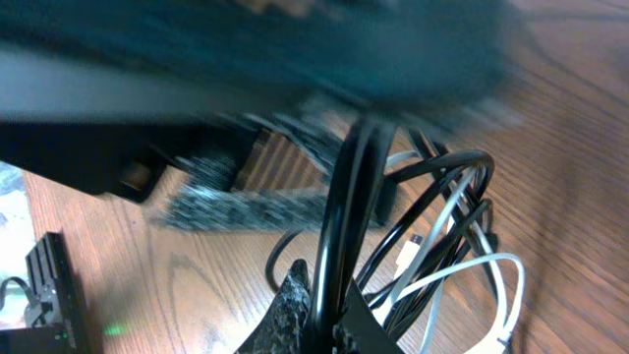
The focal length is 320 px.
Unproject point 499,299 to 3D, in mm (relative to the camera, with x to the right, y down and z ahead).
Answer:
(147, 97, 247)

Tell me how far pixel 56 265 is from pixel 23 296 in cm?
6.2

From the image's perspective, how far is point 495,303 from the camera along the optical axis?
250 millimetres

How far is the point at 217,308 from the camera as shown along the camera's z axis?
360 mm

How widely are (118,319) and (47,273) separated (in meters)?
0.169

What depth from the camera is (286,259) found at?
34.2 centimetres

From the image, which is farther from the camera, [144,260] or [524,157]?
[144,260]

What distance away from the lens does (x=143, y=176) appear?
4.72 inches

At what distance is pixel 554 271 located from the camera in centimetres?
24.0

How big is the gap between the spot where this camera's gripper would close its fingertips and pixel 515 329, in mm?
226

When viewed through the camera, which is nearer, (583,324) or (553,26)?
(583,324)

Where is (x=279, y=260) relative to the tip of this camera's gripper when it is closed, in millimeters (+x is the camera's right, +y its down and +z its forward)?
(-35, 57, 252)

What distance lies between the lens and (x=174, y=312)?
384 mm

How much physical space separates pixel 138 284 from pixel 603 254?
49.6 cm

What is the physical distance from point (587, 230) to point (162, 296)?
443 mm

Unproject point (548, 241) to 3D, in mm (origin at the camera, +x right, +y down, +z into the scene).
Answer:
(186, 51, 247)

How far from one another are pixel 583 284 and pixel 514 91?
170 millimetres

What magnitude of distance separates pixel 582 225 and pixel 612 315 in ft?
0.204

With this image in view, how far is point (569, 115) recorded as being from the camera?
269mm

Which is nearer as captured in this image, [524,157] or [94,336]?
[524,157]

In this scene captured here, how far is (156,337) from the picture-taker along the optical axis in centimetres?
38.3

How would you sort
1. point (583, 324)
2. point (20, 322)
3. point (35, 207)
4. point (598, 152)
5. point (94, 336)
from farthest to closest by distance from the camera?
point (35, 207), point (20, 322), point (94, 336), point (598, 152), point (583, 324)

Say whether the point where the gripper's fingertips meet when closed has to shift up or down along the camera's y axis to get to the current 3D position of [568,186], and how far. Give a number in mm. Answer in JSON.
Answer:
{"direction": "up", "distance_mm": 26}

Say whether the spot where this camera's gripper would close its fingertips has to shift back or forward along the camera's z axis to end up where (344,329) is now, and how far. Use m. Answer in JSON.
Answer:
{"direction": "back", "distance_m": 0.032}

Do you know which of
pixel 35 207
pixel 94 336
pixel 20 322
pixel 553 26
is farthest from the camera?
pixel 35 207

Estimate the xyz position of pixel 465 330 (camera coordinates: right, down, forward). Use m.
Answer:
(0.123, 0.124, 0.252)

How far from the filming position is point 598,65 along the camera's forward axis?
27.2cm
